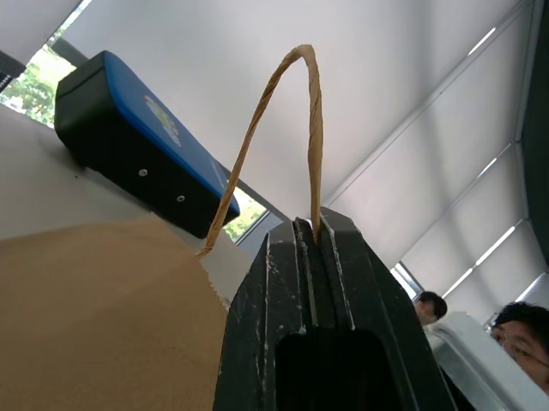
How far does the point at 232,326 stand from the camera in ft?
0.198

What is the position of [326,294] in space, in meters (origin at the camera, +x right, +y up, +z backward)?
(0.010, -0.016, -0.062)

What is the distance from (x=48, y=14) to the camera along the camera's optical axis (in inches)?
24.88

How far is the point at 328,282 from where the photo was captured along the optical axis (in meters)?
0.064

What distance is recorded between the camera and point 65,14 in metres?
0.660

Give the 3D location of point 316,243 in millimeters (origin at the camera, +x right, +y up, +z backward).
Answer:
(9, -8, -74)

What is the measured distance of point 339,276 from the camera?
2.46 inches

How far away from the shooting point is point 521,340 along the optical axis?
954 millimetres

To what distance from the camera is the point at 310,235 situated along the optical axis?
7.7cm

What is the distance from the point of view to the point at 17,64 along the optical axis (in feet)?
2.048

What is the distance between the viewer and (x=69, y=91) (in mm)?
536

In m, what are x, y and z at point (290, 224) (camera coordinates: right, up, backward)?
(0.004, -0.005, -0.082)
